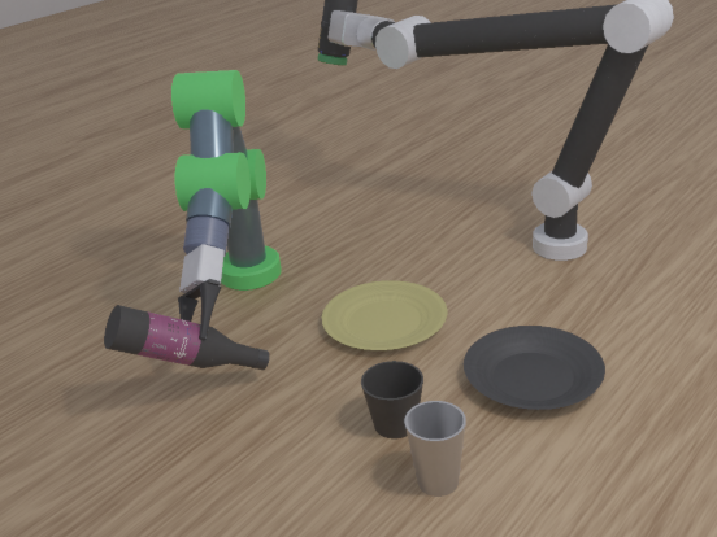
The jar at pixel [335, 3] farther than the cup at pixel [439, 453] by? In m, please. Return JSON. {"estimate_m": 0.62}
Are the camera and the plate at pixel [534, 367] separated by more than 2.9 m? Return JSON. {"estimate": false}
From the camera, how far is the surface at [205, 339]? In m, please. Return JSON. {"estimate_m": 1.16}
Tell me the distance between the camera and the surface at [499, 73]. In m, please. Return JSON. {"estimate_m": 2.43}
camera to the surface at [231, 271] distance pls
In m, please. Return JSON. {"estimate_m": 1.48}
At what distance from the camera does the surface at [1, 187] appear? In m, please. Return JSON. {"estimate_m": 1.99}
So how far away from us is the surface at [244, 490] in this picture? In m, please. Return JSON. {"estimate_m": 1.06}
